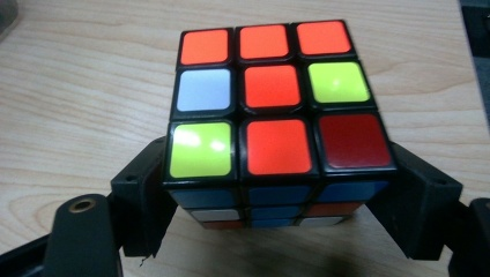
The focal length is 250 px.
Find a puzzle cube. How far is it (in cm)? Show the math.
Pixel: (280, 161)
Endpoints: (168, 133), (381, 119)
Apparent span = √((381 - 168)² + (133 - 119)²) = 213 px
Actual span ≈ 4.8 cm
Depth = focal length · actual span / apparent span = 250 · 4.8 / 213 = 5.6 cm
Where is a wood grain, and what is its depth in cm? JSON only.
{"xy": [89, 50], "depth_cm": 16.9}
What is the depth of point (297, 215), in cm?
7.6
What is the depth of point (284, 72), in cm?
6.4
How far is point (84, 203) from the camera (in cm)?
6.0
